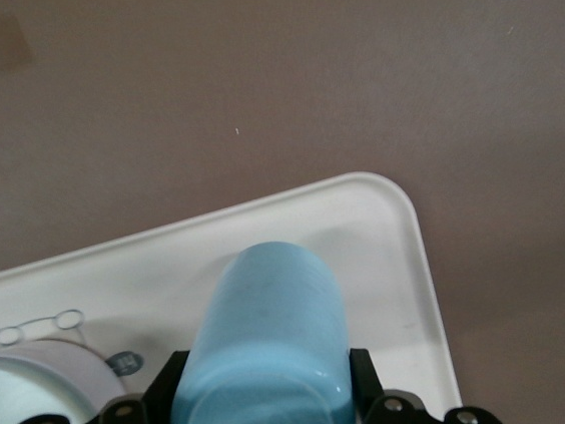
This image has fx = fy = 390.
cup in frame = Yes.
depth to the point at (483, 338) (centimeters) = 24
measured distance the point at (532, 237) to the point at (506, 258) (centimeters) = 2
